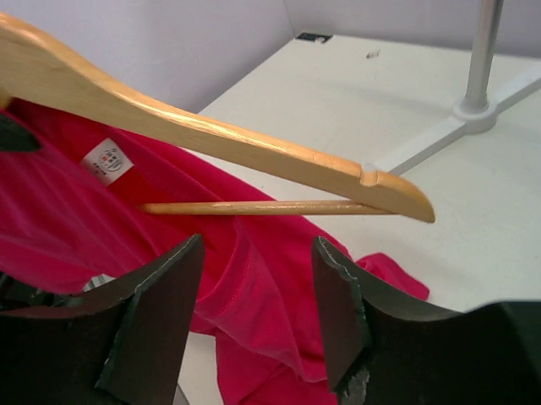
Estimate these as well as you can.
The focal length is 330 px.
> Quick one: is the small white label under 10 mm wide? Yes or no?
No.
